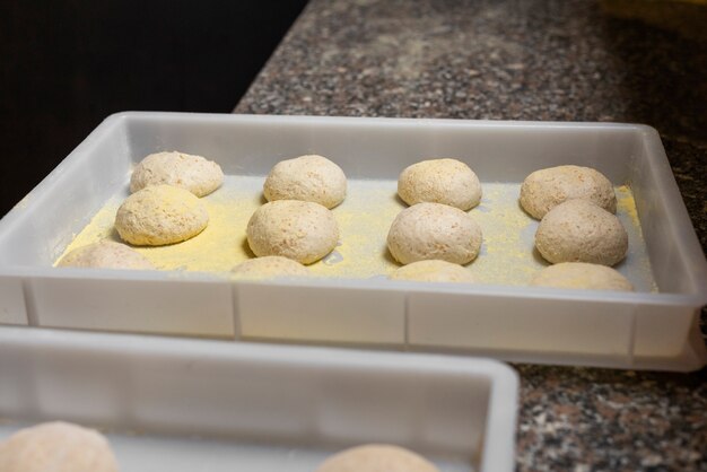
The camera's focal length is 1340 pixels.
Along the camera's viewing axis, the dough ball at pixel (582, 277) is 131.3 centimeters out.
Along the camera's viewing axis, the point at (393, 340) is 127.2 centimeters out.
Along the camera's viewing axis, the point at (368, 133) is 161.6 centimeters out.
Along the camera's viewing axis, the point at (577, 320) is 124.0 centimeters out.
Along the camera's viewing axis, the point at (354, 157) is 163.3 centimeters out.
